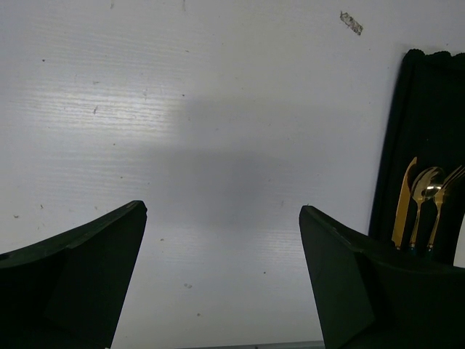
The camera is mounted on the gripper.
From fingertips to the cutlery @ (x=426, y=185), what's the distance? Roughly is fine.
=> 0.29 m
